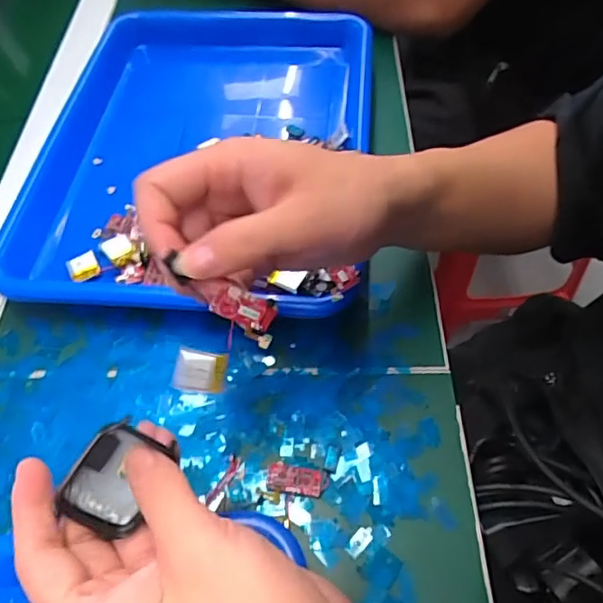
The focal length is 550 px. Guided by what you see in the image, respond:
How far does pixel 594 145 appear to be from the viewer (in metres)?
0.340

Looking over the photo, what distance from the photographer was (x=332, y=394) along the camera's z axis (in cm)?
33.8

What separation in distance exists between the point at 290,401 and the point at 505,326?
0.335 m

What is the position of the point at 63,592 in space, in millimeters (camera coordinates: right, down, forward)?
(-86, 105, 198)

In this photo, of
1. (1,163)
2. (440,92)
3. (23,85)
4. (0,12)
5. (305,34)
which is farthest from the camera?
(23,85)

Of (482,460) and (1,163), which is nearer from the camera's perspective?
(482,460)

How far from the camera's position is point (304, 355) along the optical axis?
354 millimetres

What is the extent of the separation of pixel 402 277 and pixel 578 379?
157 millimetres

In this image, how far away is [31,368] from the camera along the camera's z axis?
0.353 m

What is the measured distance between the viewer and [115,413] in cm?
33.6

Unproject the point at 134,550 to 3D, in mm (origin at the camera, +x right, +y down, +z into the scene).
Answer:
(-71, 106, 235)

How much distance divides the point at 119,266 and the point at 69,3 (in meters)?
0.926

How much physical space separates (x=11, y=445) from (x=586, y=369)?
0.388 meters

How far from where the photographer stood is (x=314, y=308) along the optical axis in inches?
13.37

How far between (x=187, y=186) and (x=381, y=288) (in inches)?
6.84

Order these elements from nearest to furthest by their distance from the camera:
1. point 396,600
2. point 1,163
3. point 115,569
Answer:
1. point 115,569
2. point 396,600
3. point 1,163

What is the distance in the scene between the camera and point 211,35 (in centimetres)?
53.2

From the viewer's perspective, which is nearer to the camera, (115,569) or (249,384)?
(115,569)

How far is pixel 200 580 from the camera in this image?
18.6 centimetres

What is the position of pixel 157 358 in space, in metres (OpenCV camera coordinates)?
(-0.092, 0.037, 0.353)

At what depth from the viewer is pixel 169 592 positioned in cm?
18.7

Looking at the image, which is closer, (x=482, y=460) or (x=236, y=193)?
(x=236, y=193)

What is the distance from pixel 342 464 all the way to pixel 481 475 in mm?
125
